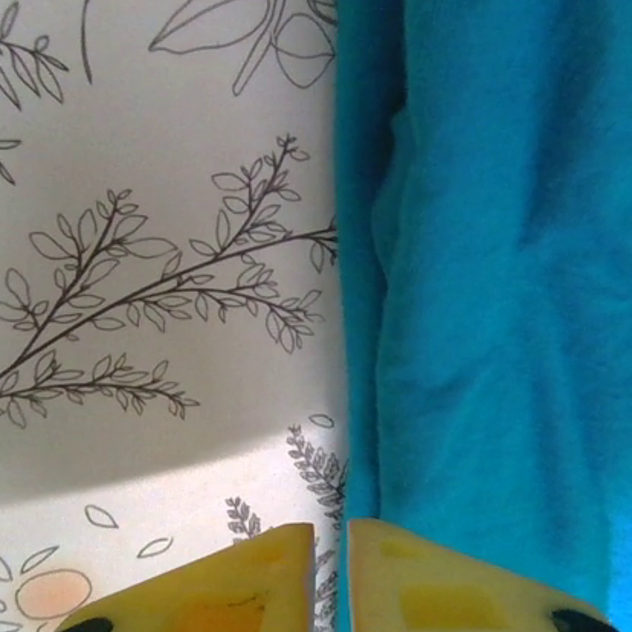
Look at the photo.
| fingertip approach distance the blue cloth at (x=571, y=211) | 3 centimetres |
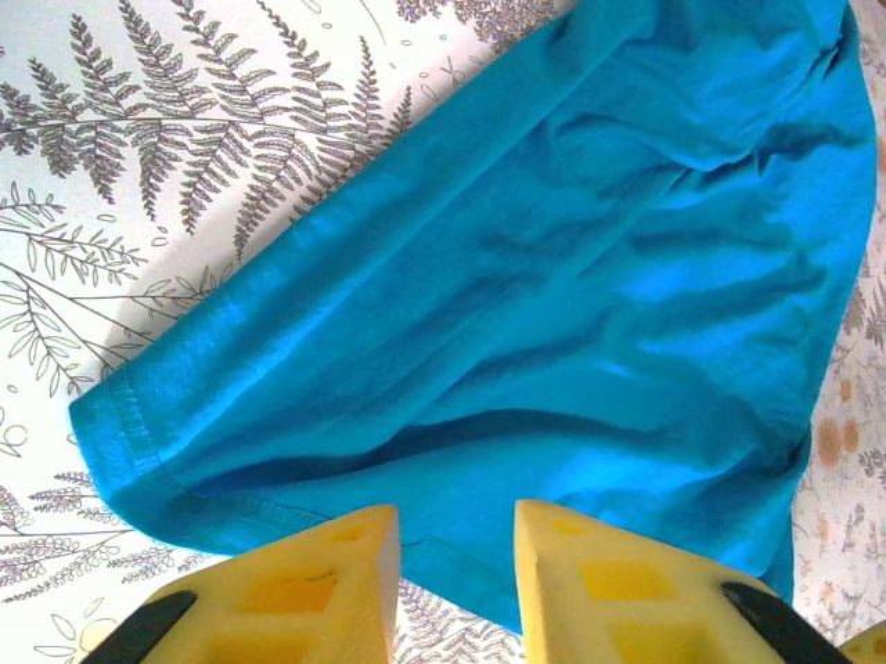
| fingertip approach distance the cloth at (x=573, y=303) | 19 centimetres |
